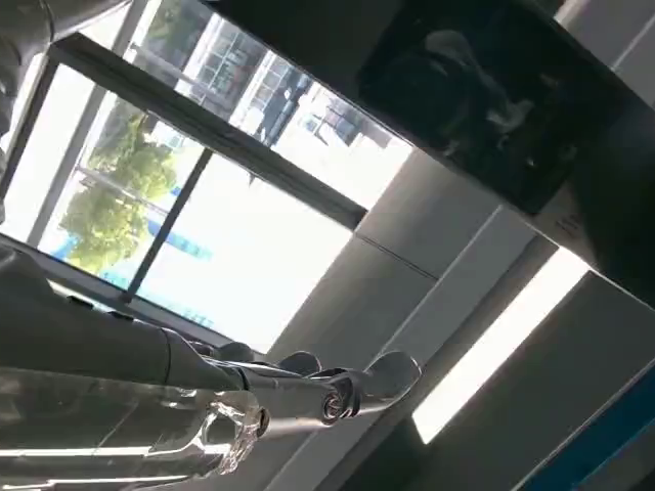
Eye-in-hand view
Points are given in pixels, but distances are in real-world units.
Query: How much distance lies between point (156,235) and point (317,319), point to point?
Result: 1.04 m
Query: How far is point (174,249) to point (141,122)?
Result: 0.72 m
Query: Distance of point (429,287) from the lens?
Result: 2.40 m
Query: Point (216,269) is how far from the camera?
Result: 2.59 m
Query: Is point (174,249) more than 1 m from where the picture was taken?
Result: yes
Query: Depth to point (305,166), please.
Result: 2.58 m
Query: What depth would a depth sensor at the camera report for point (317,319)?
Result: 2.58 m
